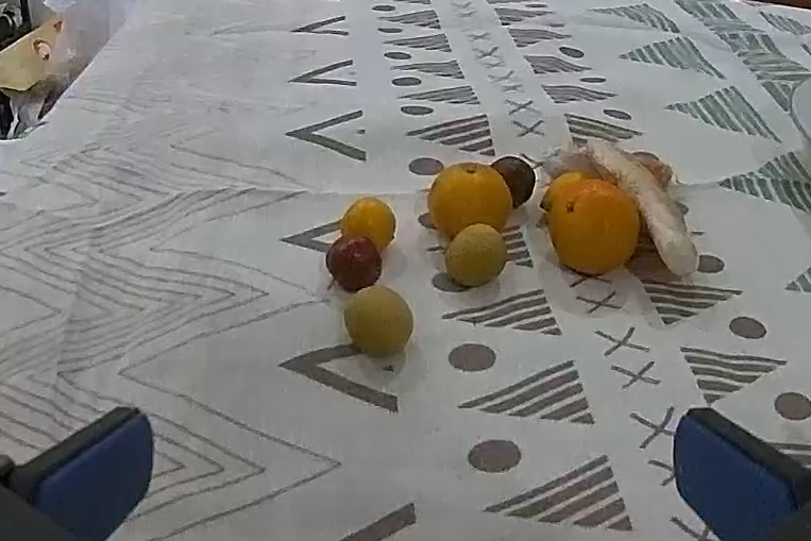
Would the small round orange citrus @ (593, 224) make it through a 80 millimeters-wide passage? yes
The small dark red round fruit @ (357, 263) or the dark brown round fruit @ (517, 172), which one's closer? I'd say the small dark red round fruit.
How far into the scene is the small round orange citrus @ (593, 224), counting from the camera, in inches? It's roughly 13 inches from the lens.
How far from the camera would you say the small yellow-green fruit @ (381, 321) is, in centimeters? I'd estimate 30 centimeters.
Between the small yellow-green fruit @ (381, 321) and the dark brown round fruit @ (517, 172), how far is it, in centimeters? Roughly 12 centimeters.
